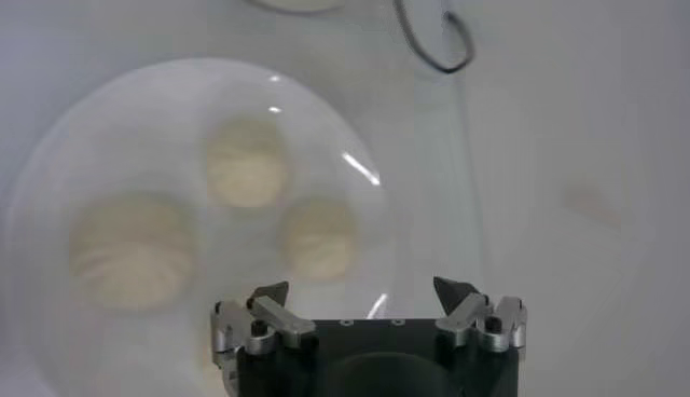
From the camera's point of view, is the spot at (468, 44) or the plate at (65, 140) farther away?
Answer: spot at (468, 44)
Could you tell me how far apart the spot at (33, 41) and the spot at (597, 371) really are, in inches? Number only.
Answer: 24.6
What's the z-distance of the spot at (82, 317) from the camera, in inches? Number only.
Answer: 9.4
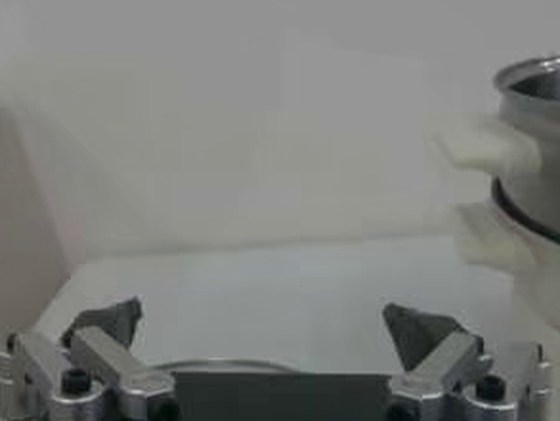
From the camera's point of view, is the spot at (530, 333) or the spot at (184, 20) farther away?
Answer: spot at (184, 20)
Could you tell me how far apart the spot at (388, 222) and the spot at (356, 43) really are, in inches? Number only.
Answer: 8.3
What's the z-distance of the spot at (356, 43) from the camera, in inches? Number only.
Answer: 26.8
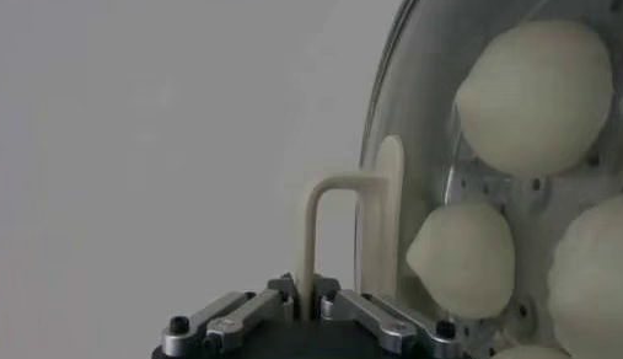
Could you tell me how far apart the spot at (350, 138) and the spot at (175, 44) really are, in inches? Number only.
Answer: 9.6
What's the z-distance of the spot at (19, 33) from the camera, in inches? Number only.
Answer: 18.2
